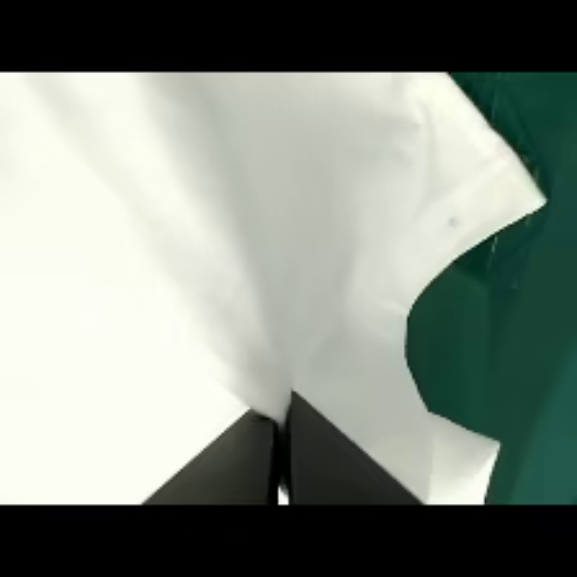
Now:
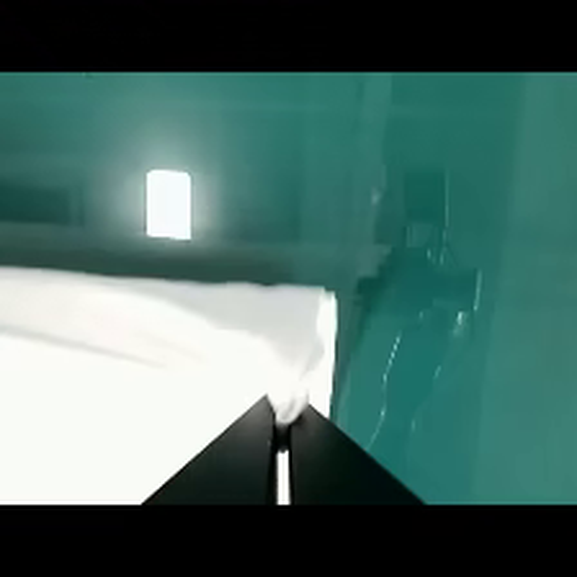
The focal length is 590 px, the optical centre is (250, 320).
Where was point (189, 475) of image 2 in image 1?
on the gripper
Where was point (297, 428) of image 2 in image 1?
on the gripper
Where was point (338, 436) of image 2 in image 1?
on the gripper
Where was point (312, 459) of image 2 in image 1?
on the gripper
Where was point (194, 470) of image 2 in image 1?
on the gripper
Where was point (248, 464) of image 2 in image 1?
on the gripper
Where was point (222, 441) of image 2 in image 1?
on the gripper
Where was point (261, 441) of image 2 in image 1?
on the gripper
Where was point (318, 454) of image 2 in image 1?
on the gripper
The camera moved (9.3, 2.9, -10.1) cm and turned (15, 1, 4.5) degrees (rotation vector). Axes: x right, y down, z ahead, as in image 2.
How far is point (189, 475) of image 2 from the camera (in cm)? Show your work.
Match in image 1: it moves with the camera, so can't triangulate
Depth by eye ≈ 11.3 cm
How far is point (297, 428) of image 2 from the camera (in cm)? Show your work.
Match in image 1: it moves with the camera, so can't triangulate
Depth by eye ≈ 13.8 cm
